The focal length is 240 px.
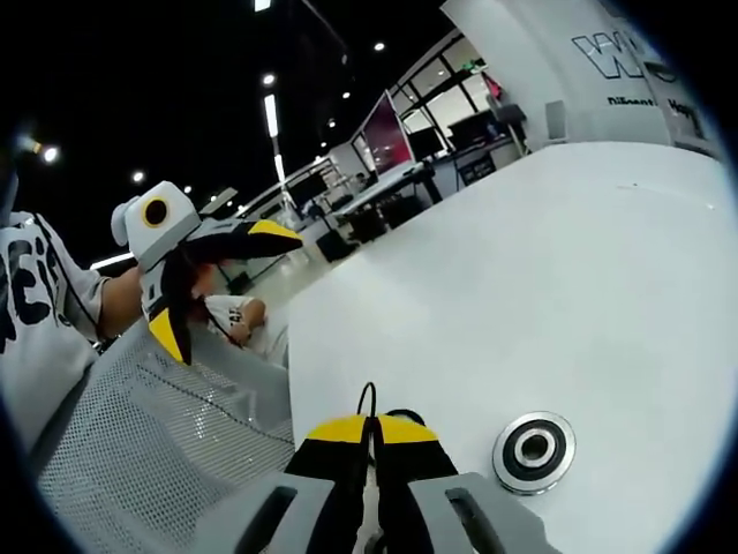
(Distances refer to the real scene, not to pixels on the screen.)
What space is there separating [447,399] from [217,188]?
15.310 feet

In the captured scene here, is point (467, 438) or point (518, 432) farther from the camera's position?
point (467, 438)

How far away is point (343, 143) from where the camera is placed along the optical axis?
421.3cm

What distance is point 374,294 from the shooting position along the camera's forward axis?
0.342 metres

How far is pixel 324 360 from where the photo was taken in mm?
266

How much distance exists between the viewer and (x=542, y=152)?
616 mm

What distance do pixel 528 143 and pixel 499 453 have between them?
250.0 centimetres

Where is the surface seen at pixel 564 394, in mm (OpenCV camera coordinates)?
(113, 59, 100)

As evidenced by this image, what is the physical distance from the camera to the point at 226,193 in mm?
3457

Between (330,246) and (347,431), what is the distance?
3.547 metres

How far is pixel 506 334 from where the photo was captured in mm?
165

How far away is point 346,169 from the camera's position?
4322 mm

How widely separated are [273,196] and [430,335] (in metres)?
4.935

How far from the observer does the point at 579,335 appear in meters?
0.122

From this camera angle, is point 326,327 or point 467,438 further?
point 326,327

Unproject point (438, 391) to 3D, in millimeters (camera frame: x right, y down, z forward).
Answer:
(47, 69, 157)

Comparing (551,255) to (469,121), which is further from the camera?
(469,121)
